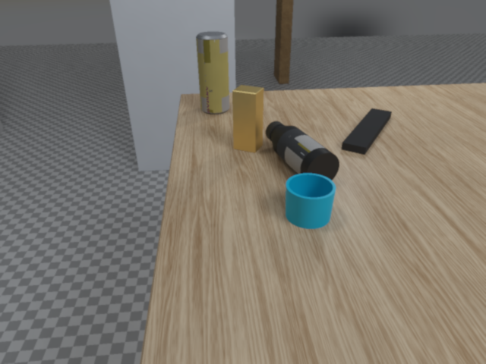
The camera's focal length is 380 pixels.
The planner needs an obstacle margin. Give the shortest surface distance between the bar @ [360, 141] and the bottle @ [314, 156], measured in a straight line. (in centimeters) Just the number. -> 6.1
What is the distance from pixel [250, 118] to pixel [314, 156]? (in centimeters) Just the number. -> 12.1
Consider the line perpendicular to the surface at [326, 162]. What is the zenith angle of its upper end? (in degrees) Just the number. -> 90
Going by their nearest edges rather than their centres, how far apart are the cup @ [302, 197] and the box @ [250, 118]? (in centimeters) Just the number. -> 13.5
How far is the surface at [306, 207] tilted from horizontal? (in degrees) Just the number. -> 88
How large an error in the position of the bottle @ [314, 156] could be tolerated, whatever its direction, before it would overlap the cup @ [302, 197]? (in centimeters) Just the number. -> 2.6
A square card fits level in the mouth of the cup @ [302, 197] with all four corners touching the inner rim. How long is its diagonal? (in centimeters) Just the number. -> 4.6
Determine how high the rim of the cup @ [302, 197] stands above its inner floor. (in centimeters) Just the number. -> 3.5
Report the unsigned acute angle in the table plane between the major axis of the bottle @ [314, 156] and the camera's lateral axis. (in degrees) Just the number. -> 68
